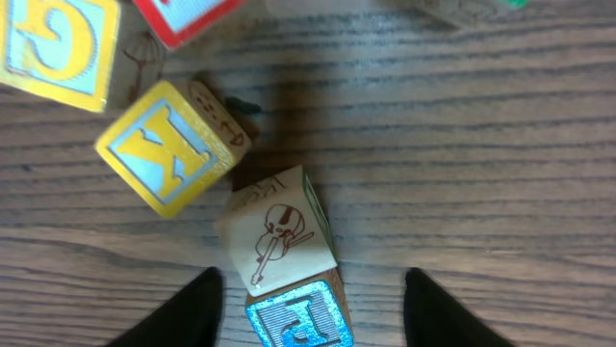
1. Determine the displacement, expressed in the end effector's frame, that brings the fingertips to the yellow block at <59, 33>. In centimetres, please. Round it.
left by 6 cm, then up by 7 cm, then forward by 2 cm
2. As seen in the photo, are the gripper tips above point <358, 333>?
yes
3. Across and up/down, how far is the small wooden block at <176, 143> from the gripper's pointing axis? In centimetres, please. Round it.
left by 4 cm, then up by 4 cm
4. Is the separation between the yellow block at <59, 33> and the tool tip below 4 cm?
no
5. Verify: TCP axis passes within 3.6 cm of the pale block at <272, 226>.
yes
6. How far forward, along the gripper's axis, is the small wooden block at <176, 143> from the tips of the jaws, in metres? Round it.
~0.01 m
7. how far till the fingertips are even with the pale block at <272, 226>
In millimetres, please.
~8 mm
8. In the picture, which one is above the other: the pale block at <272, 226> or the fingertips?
the pale block at <272, 226>
